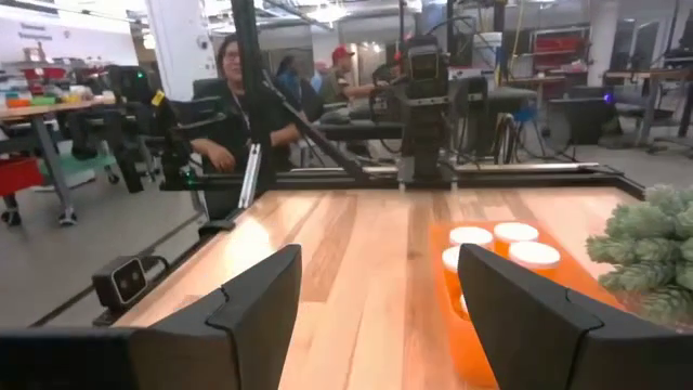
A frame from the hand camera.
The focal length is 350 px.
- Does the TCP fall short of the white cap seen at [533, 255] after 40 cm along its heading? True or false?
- false
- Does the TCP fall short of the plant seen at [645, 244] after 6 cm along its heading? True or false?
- true
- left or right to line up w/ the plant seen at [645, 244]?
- Right, that's it.
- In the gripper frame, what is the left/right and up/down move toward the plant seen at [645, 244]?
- The sideways and vertical offset from the gripper's axis to the plant seen at [645, 244] is 21.9 cm to the right and 7.2 cm down.
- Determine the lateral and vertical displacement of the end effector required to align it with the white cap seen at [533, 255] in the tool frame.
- You'd move 16.8 cm to the right and 11.4 cm down.
